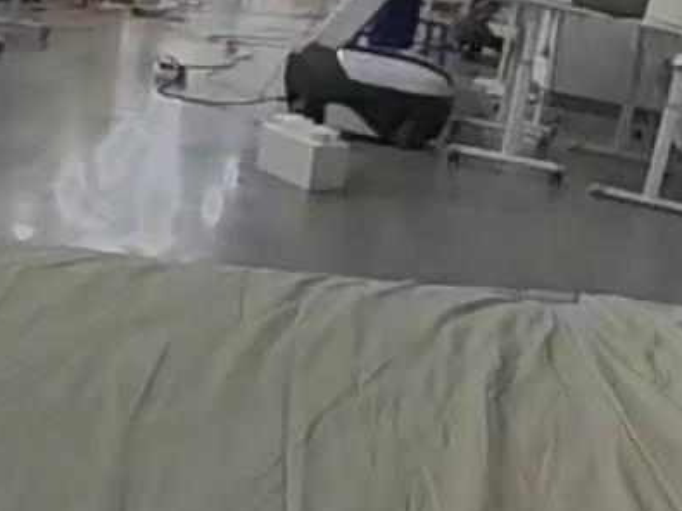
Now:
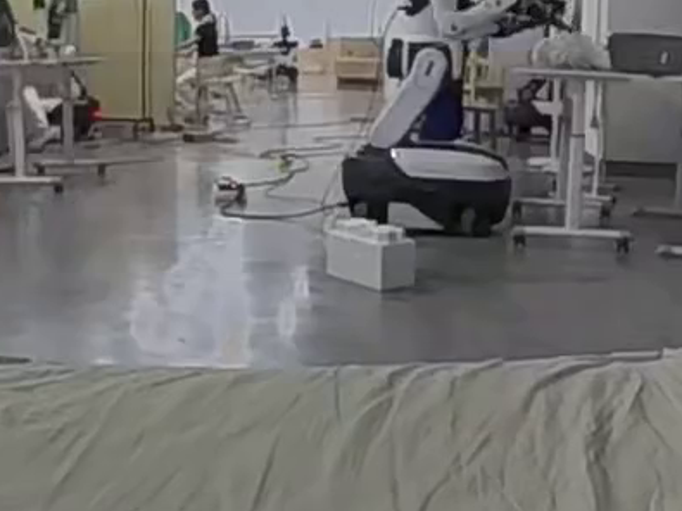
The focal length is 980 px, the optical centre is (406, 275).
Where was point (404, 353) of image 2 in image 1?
[320, 260]
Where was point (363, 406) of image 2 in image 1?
[268, 312]
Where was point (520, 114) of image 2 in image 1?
[473, 33]
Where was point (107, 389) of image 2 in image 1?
[9, 263]
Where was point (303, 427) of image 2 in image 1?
[202, 327]
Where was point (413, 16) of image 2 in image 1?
out of view
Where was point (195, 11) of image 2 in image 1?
out of view
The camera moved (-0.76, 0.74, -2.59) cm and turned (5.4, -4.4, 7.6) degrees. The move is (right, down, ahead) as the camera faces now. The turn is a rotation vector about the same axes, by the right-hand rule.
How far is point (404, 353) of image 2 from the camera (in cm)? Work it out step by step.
Match in image 1: (320, 260)
Lens distortion: small
Corrected for the turn = (320, 260) rotated by (-5.4, 4.4, -7.6) degrees = (400, 359)
Parallax in y = 359 - 353 = 6 px, too small to triangulate
Estimated depth: about 268.5 cm
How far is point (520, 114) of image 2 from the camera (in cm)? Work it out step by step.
Match in image 1: (473, 33)
Lens distortion: small
Corrected for the turn = (473, 33) rotated by (-5.4, 4.4, -7.6) degrees = (521, 116)
Parallax in y = 116 - 114 = 2 px, too small to triangulate
Estimated depth: about 496.5 cm
